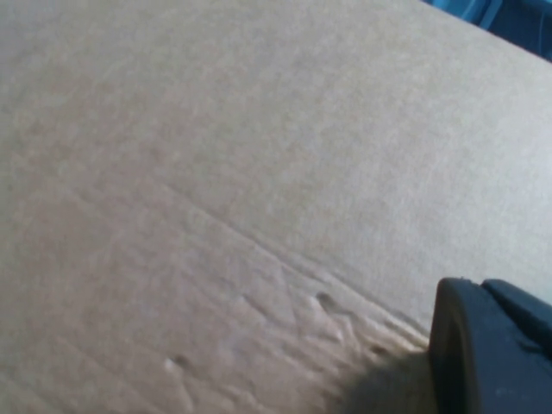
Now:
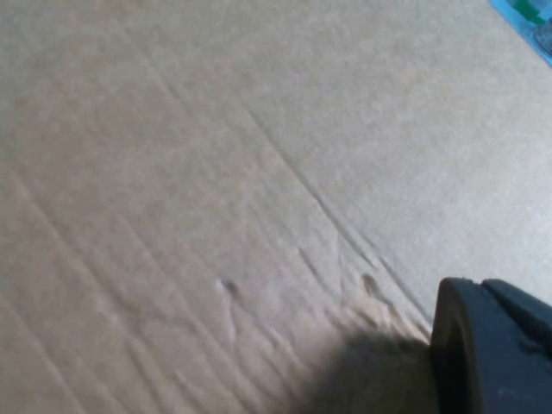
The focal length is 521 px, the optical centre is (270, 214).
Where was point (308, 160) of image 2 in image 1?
[233, 208]
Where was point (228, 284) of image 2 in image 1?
[177, 359]
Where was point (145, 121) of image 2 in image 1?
[65, 234]
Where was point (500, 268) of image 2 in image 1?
[457, 236]
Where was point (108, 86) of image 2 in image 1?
[23, 216]
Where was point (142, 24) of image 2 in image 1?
[43, 145]
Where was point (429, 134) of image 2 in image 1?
[351, 133]
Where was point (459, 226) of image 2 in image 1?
[404, 212]
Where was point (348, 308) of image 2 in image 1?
[306, 334]
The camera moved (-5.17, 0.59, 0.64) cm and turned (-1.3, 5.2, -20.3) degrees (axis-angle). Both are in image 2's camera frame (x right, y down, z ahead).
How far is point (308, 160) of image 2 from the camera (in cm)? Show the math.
Match in image 1: (233, 208)
Lens distortion: small
With the camera's turn undone = (233, 208) rotated by (1.3, -5.2, 20.3) degrees = (193, 175)
Disparity in x = 193 - 308 = -115 px
Pixels from centre = 193 - 270 = -77 px
Depth = (focal length × move right - pixels from centre × move ahead) / disparity = (521 × (-5.17) - (-77) × 0.64) / (-115) = (-2693.57 - (-49.28)) / (-115) = -2644.29 / (-115) = 23.0 cm
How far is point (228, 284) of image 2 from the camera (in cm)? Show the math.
Match in image 1: (177, 359)
Lens distortion: small
With the camera's turn undone = (177, 359) rotated by (1.3, -5.2, 20.3) degrees = (85, 300)
Disparity in x = 85 - 228 = -143 px
Pixels from centre = 85 - 270 = -185 px
Depth = (focal length × move right - pixels from centre × move ahead) / disparity = (521 × (-5.17) - (-185) × 0.64) / (-143) = (-2693.57 - (-118.4)) / (-143) = -2575.17 / (-143) = 18.0 cm
